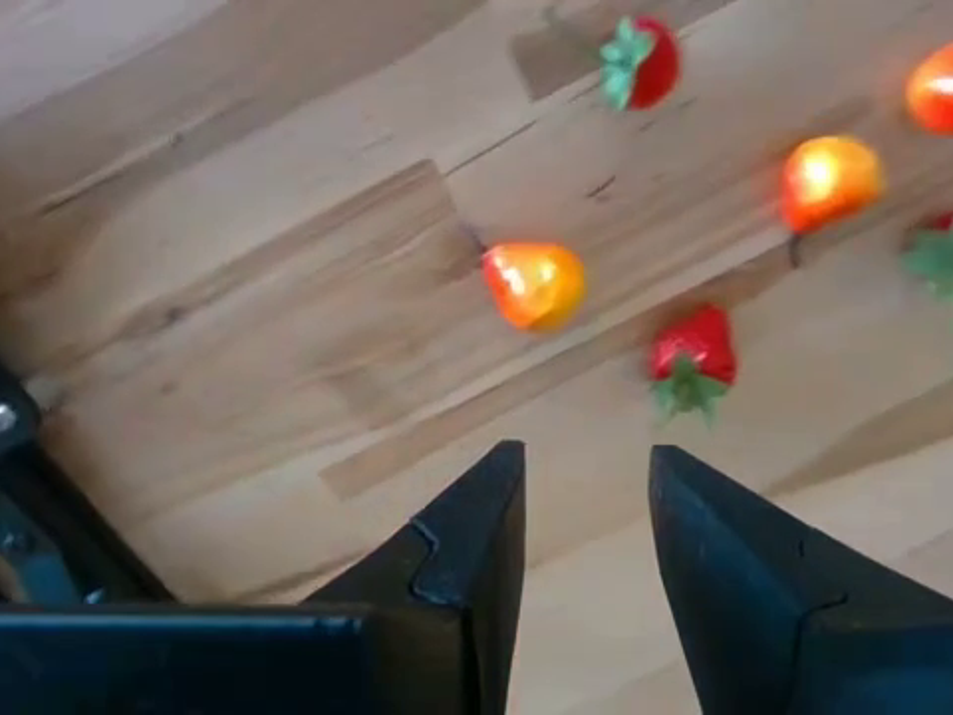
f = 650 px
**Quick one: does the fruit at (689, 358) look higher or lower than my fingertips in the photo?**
higher

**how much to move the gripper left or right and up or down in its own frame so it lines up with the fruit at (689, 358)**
right by 1.9 inches, down by 0.9 inches

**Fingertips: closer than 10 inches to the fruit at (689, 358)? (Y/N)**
Y

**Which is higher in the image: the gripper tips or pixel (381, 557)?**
the gripper tips

